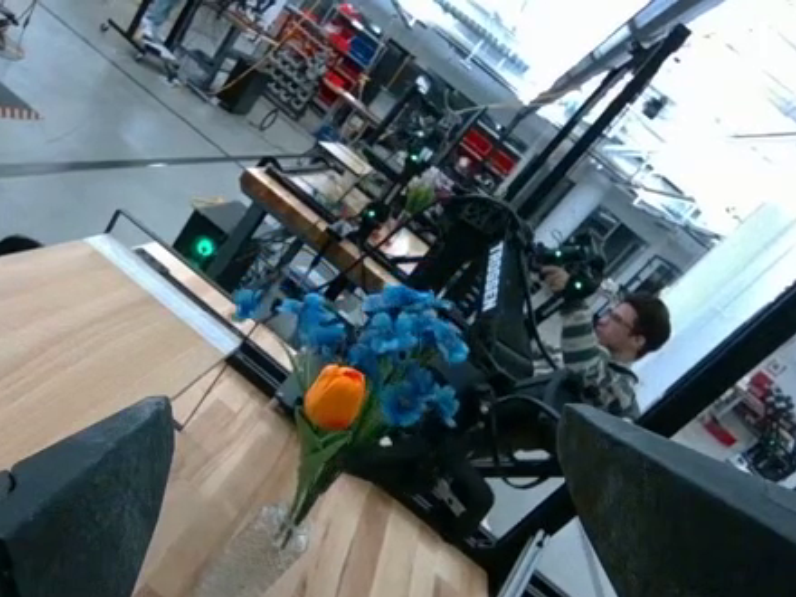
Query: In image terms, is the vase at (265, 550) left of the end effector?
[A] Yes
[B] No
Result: A
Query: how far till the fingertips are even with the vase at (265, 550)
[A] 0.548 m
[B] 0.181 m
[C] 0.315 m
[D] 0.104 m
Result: C
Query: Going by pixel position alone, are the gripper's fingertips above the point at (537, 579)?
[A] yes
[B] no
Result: A
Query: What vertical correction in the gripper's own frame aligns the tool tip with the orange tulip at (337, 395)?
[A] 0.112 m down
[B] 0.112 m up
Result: A
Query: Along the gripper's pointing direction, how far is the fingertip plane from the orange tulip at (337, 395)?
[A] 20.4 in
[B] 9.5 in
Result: B
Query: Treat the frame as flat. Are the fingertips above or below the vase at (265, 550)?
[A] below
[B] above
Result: B
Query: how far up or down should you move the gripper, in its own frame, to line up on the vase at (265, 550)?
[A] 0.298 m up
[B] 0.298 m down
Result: B
